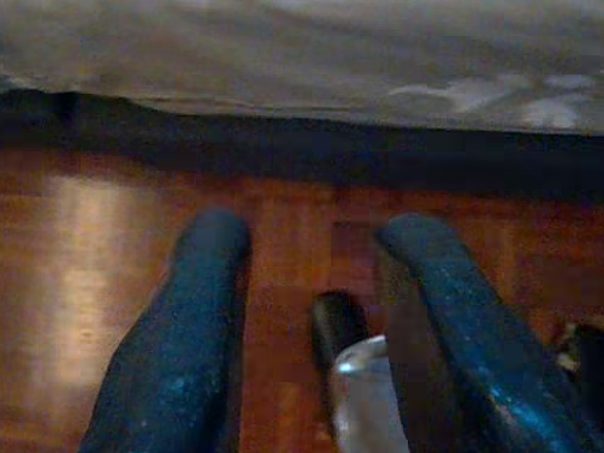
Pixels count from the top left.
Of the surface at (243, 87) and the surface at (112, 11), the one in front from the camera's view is the surface at (112, 11).
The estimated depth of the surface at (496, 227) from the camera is 67.9 cm.
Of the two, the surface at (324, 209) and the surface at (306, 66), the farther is the surface at (324, 209).
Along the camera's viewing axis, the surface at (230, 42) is 29.9 cm out.
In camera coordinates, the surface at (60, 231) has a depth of 66.9 cm.
